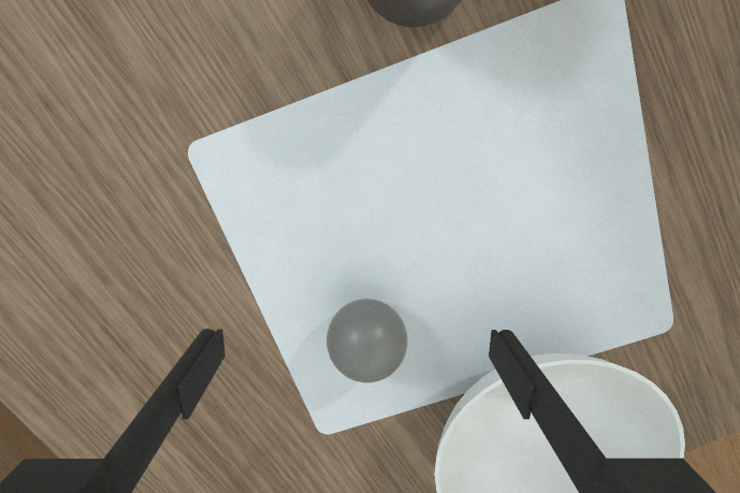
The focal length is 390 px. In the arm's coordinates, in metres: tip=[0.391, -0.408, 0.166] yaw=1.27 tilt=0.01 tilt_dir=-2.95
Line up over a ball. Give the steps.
Ball: pixel (366, 341)
Where the gripper would land: (358, 246)
Gap right in the image ~ 0.006 m
Gap up in the image ~ -0.046 m
Image right, in the arm's axes = (cos(yaw), sin(yaw)) = (cos(1.27), sin(1.27)) = (0.296, 0.955)
Image up, in the arm's axes = (-sin(yaw), cos(yaw)) = (-0.955, 0.296)
Move = gap right * image right + gap up * image up = 0.006 * (0.296, 0.955) + (-0.046) * (-0.955, 0.296) = (0.046, -0.008) m
New position = tip + move = (0.391, -0.408) + (0.046, -0.008) = (0.437, -0.416) m
Distance to move = sqrt(0.046**2 + (-0.008)**2) = 0.047 m
Already lined up (within 0.02 m)? 0.047 >= 0.02, so no
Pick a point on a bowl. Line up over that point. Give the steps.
Bowl: pixel (521, 448)
Where the gripper would land: (358, 246)
Gap right in the image ~ 0.139 m
Gap up in the image ~ -0.178 m
Image right, in the arm's axes = (cos(yaw), sin(yaw)) = (cos(1.27), sin(1.27)) = (0.296, 0.955)
Image up, in the arm's axes = (-sin(yaw), cos(yaw)) = (-0.955, 0.296)
Move = gap right * image right + gap up * image up = 0.139 * (0.296, 0.955) + (-0.178) * (-0.955, 0.296) = (0.211, 0.080) m
New position = tip + move = (0.391, -0.408) + (0.211, 0.080) = (0.602, -0.328) m
Distance to move = sqrt(0.211**2 + 0.080**2) = 0.226 m
Already lined up (within 0.02 m)? 0.226 >= 0.02, so no
